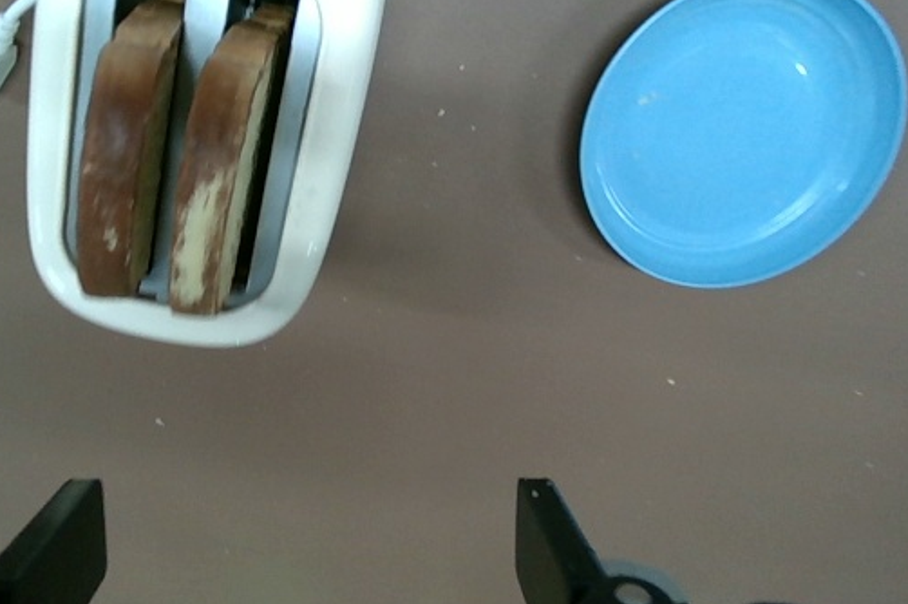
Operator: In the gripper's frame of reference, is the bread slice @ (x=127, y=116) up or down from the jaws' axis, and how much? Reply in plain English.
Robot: Shift 92mm up.
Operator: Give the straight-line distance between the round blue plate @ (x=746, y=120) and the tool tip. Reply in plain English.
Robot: roughly 395mm
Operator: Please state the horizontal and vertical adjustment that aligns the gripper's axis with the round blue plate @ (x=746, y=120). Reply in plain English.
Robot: The gripper should go 254mm right and 106mm up.
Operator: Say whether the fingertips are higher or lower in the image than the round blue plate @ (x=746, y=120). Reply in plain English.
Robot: The fingertips are lower in the image.
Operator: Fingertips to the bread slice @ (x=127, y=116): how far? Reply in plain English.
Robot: Around 131mm, I'd say.
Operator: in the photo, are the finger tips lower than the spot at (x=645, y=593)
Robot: No.
